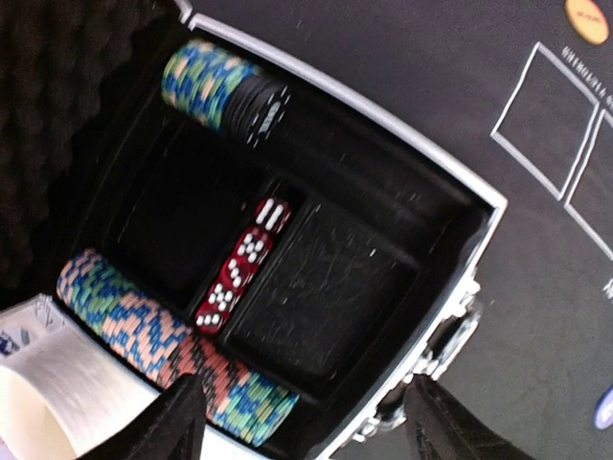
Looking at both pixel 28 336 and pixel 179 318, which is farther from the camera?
pixel 28 336

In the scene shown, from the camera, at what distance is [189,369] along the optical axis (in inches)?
6.08

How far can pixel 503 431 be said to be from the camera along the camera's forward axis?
18.5cm

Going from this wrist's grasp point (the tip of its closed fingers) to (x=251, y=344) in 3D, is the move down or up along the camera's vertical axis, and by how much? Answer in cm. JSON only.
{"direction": "down", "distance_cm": 2.0}

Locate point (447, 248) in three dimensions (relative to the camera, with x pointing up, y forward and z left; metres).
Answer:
(-0.012, 0.164, -0.077)

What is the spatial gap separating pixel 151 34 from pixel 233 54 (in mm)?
49

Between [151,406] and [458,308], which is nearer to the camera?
[151,406]

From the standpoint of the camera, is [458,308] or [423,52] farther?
[423,52]

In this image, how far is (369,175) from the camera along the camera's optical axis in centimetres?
17.9

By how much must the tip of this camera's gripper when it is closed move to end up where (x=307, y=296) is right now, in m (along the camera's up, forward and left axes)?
(0.011, 0.092, -0.002)

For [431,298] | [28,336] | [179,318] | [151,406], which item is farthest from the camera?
[28,336]

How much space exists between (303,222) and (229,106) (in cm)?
7.3

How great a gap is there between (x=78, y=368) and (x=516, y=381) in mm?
292

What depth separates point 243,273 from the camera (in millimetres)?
173

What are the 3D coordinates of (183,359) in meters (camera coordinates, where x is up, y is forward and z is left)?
(-0.071, 0.156, 0.064)

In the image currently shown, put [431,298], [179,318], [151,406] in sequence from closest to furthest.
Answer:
[151,406] < [431,298] < [179,318]

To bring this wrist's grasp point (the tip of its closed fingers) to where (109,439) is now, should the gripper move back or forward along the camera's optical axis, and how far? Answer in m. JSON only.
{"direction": "back", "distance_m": 0.040}

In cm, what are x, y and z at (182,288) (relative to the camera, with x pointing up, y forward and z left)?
(-3.9, 19.0, 7.5)

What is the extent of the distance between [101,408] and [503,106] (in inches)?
12.38

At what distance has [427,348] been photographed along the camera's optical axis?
17.1 centimetres

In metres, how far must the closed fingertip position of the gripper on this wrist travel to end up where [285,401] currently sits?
0.083

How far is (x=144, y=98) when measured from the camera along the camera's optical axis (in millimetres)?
155

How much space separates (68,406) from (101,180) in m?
0.128

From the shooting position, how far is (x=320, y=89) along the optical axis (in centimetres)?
15.8

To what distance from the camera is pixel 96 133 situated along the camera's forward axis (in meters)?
0.154

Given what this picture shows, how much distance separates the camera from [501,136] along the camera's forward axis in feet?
0.591

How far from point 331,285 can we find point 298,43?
0.495 ft
